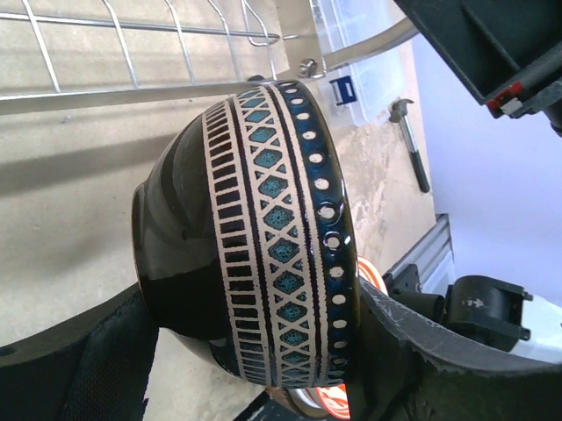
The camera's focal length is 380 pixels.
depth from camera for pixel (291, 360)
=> The camera is 10.5 centimetres from pixel (291, 360).
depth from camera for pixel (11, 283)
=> The camera is 18.2 centimetres from pixel (11, 283).
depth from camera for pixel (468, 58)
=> The camera is 19.2 centimetres from pixel (468, 58).
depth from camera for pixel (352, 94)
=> The camera is 37.5 centimetres from pixel (352, 94).
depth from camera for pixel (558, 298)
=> The camera is 64.0 centimetres from pixel (558, 298).
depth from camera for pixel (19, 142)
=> The camera is 18.8 centimetres from pixel (19, 142).
